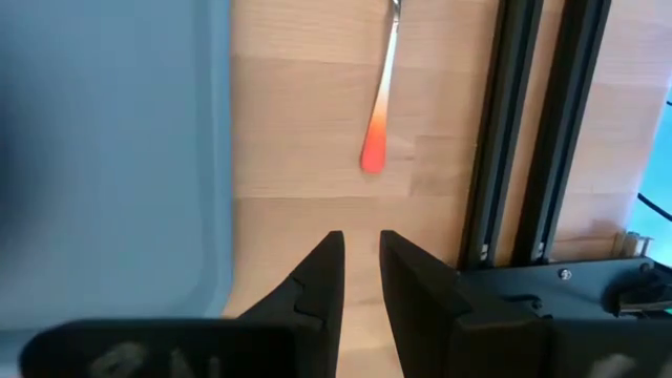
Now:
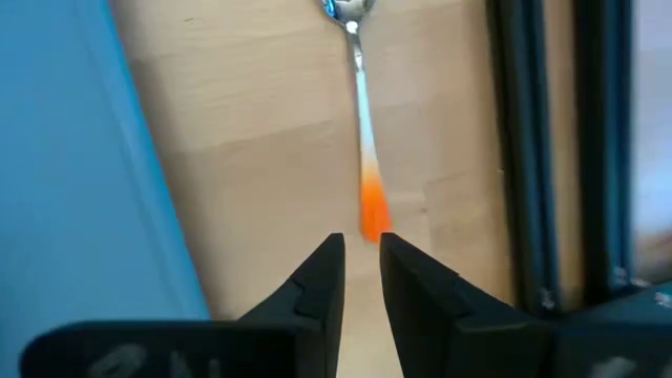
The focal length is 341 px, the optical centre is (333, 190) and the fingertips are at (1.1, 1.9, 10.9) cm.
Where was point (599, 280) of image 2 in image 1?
[524, 249]
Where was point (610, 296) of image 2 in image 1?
[530, 262]
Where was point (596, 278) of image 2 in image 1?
[523, 247]
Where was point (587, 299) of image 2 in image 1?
[512, 261]
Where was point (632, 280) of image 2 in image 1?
[546, 255]
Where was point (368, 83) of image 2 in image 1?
[397, 44]
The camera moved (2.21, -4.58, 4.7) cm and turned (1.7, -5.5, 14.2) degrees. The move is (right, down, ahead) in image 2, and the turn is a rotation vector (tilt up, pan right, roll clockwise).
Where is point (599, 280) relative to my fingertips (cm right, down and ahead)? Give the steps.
Same point in image 1: (524, 249)
Lens distortion: small
With the camera's turn undone = (524, 249) rotated by (-1.7, 5.5, -14.2) degrees = (581, 207)
Disparity in y = 207 - 280 = -73 px
Pixels from centre = 207 - 190 = 17 px
Depth = (focal length * move down - pixels from centre * move ahead) / disparity = (341 * (-4.58) - 17 * 4.7) / (-73) = (-1561.78 - 79.9) / (-73) = -1641.68 / (-73) = 22.5 cm
Right of the camera: about 17.8 cm
Down from the camera: about 6.1 cm
Offset = (right, down, depth) - fingertips = (17.8, 6.1, 22.5) - (1.1, 1.9, 10.9) = (16.7, 4.2, 11.6) cm
Between the fingers? no
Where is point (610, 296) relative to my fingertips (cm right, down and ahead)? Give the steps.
Same point in image 1: (530, 262)
Lens distortion: small
With the camera's turn undone = (530, 262) rotated by (-1.7, 5.5, -14.2) degrees = (591, 219)
Disparity in y = 219 - 296 = -77 px
Pixels from centre = 219 - 190 = 29 px
Depth = (focal length * move down - pixels from centre * move ahead) / disparity = (341 * (-4.58) - 29 * 4.7) / (-77) = (-1561.78 - 136.3) / (-77) = -1698.08 / (-77) = 22.1 cm
Right of the camera: about 18.2 cm
Down from the camera: about 7.0 cm
Offset = (right, down, depth) - fingertips = (18.2, 7.0, 22.1) - (1.1, 1.9, 10.9) = (17.1, 5.1, 11.2) cm
Between the fingers? no
